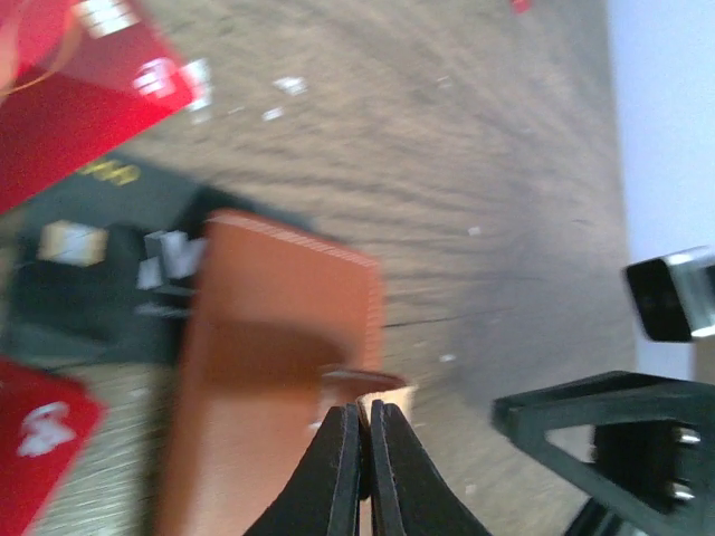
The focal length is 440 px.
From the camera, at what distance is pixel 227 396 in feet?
0.390

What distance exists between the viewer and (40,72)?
0.332 ft

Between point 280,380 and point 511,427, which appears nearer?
point 280,380

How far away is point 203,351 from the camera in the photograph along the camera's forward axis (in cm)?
11.7

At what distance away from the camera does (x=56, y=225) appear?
0.102m

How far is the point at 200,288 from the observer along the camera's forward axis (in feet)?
0.404

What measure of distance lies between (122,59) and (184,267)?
0.189 feet

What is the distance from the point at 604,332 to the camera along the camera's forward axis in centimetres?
46.4

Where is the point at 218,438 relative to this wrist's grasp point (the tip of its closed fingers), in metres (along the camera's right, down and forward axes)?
(-0.039, 0.010, 0.022)

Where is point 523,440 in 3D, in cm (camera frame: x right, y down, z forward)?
(6.9, 7.2, 18.5)

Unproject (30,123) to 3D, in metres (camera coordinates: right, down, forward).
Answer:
(-0.076, -0.034, 0.099)

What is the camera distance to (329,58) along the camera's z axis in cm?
17.6

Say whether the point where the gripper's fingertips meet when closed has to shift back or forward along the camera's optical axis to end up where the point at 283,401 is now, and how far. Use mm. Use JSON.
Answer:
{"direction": "forward", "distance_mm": 35}

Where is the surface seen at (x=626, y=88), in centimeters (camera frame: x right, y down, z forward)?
(38.5, -26.7, 63.1)

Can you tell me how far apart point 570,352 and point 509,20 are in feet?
0.890

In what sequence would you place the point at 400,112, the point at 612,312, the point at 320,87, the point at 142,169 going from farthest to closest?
the point at 612,312
the point at 400,112
the point at 320,87
the point at 142,169

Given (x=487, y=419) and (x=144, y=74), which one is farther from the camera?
(x=487, y=419)

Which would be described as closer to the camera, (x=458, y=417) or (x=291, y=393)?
(x=291, y=393)

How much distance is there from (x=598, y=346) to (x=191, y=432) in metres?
0.435

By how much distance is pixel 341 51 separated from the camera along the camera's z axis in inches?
7.13

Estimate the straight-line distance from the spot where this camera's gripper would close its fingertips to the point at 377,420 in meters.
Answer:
0.015

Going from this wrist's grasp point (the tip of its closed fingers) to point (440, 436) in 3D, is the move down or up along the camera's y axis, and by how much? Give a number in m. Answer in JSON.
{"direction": "down", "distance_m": 0.047}

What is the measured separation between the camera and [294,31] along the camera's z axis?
0.533 feet

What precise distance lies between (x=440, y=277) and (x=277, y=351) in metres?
0.118

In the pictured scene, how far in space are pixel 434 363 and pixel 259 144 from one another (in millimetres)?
131

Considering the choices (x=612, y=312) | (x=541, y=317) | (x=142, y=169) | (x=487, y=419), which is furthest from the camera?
(x=612, y=312)

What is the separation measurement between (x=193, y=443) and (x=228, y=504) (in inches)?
0.81
